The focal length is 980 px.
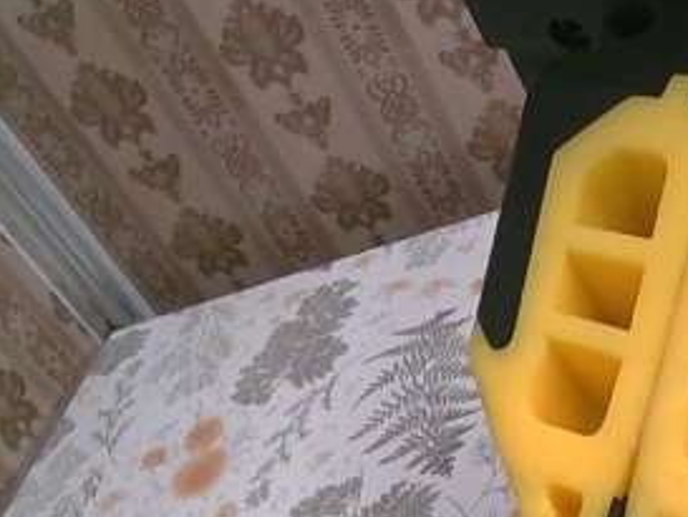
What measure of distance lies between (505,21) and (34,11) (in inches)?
27.75

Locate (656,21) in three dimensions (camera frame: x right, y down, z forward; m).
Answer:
(0.039, -0.029, 0.121)

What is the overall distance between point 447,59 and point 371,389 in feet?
0.854

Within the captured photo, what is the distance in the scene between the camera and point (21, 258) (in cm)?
88.5

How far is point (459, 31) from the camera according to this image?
2.369ft

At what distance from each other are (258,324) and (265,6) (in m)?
0.230

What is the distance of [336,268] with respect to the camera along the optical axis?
2.553 feet

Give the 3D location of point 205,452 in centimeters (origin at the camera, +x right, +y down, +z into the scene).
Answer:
(-8.9, 12.8, 66.0)

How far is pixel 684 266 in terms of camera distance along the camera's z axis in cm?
10.8

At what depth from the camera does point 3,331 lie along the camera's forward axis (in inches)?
33.15

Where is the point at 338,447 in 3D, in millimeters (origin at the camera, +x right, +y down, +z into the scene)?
(-3, 114, 592)

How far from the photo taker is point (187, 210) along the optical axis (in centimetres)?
87.2

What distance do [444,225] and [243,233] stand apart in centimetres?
17.5

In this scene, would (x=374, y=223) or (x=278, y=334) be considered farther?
(x=374, y=223)

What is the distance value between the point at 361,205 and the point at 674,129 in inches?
28.23

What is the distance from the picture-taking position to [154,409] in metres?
0.737

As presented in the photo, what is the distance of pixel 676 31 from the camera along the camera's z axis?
118 millimetres

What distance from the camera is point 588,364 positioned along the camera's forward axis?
11.5 cm

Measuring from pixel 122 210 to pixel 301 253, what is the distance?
0.153m
